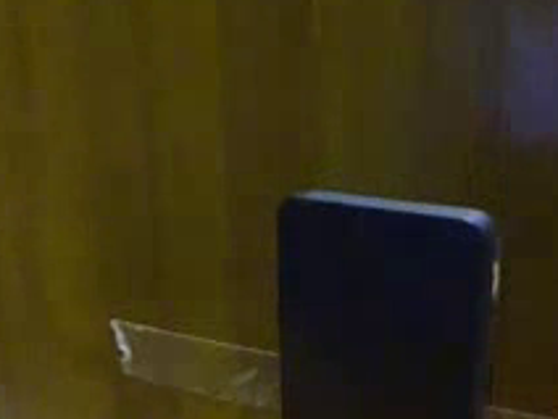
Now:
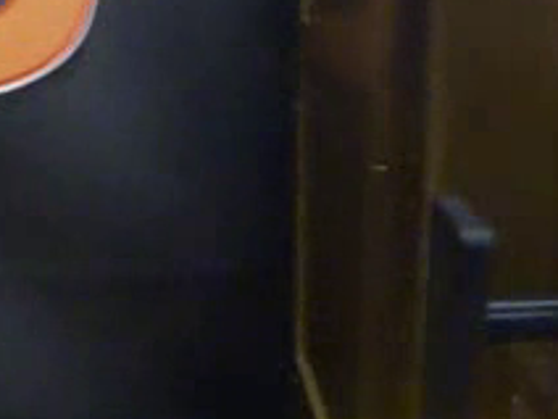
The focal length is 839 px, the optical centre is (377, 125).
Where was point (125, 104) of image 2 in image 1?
out of view
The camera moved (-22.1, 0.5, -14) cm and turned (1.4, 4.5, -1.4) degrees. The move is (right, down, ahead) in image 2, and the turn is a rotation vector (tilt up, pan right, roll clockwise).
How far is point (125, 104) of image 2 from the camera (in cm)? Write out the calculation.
In image 1: out of view, so can't triangulate
Estimated depth ≈ 69.2 cm
